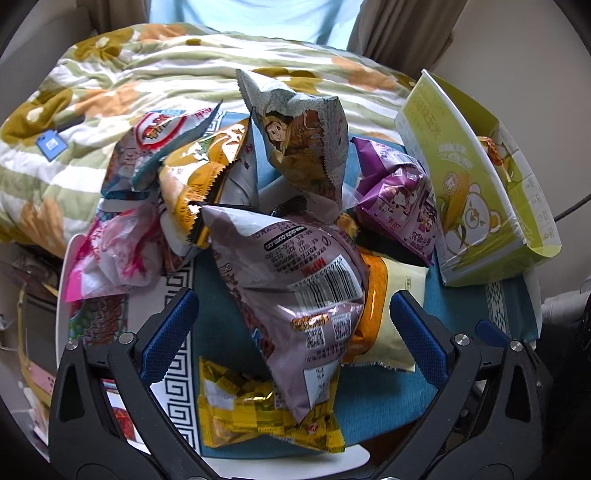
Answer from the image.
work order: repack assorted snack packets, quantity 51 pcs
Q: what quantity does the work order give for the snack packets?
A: it gives 51 pcs.
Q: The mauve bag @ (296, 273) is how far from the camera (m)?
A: 0.103 m
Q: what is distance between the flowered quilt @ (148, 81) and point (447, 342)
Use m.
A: 0.971 m
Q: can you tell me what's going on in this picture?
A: a black gripper with blue pads is held over a pile of colorful snack packets on a table, with an open green box to the right and a bed with a flowered cover behind.
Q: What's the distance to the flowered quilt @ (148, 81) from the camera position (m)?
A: 0.572 m
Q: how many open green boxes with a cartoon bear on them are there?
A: there is one.
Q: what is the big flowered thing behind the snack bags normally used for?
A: it's bedding, used to keep someone warm while they sleep.
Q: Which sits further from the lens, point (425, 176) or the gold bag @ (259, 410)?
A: point (425, 176)
